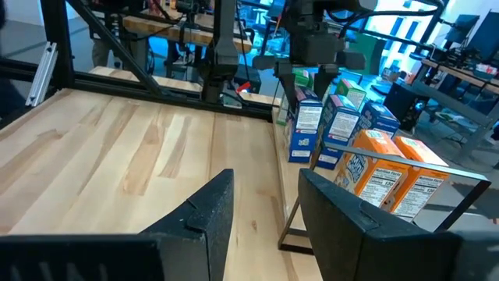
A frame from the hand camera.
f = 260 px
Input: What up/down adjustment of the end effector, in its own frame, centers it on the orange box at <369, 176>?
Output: down by 103 millimeters
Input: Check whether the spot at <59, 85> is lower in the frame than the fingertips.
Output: no
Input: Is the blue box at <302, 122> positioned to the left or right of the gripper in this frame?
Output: right
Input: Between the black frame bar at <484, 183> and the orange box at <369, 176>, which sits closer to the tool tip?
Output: the orange box
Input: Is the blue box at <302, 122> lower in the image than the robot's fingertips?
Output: no
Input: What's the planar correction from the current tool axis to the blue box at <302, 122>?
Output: right by 80 millimeters, down by 69 millimeters
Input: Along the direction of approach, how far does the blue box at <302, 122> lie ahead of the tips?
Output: around 317 millimeters
